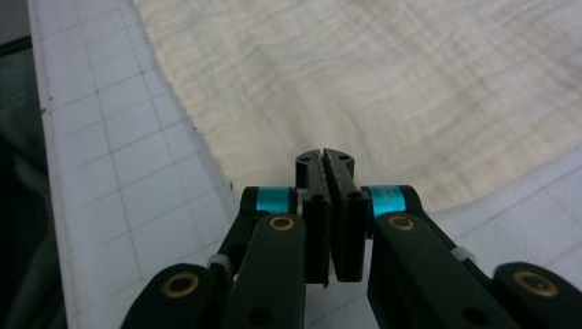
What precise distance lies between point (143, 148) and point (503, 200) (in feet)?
0.465

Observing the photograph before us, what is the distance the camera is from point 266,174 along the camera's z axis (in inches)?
4.60

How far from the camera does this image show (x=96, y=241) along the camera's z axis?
0.111 m

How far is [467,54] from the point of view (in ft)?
0.443

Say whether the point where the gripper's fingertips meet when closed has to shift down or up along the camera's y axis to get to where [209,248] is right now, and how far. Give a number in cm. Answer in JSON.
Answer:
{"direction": "down", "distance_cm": 2.4}

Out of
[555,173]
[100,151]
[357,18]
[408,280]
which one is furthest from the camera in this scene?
[357,18]

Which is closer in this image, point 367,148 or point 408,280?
point 408,280

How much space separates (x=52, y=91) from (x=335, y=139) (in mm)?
144

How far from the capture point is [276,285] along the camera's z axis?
0.051 m

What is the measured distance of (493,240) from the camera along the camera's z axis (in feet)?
0.322

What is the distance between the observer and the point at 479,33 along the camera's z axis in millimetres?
140

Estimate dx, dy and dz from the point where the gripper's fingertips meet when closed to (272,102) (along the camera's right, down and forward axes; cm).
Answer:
(-1.7, -3.4, 2.1)

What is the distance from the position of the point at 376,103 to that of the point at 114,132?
117mm

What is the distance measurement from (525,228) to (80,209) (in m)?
0.164

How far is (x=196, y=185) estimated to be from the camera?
118 mm

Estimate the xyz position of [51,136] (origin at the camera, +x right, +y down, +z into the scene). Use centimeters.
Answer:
(-11.0, -1.3, 13.7)

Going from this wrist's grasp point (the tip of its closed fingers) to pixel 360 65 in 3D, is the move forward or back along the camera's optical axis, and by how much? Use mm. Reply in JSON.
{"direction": "forward", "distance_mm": 25}

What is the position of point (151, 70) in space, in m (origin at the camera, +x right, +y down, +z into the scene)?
(-0.070, -0.047, 0.150)

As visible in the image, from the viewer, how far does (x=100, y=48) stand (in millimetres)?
161

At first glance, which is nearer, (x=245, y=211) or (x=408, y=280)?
(x=408, y=280)

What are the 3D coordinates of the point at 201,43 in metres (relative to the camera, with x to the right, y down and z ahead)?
(-0.047, -0.063, 0.155)

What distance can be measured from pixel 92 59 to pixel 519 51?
210mm

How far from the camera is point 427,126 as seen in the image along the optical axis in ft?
0.393

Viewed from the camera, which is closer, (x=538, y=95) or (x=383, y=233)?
(x=383, y=233)

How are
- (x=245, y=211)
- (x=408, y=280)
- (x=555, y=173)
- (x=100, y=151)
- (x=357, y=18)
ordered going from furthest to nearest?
(x=357, y=18), (x=100, y=151), (x=555, y=173), (x=245, y=211), (x=408, y=280)

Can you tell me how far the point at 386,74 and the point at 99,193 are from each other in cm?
13.2

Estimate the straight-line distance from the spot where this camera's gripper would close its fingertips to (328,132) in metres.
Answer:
0.023
